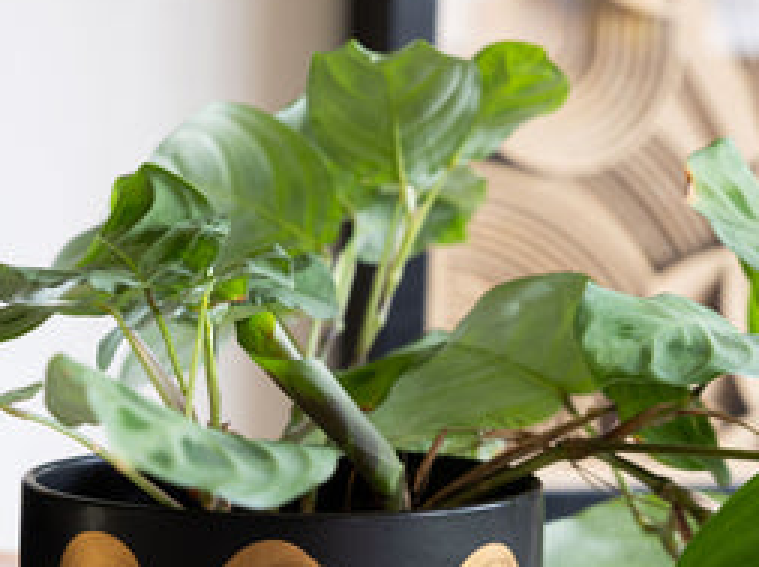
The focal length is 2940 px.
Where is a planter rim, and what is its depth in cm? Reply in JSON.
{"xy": [250, 511], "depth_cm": 77.8}
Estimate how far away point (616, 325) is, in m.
0.725
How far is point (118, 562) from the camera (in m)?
0.768
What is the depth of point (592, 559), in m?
0.929
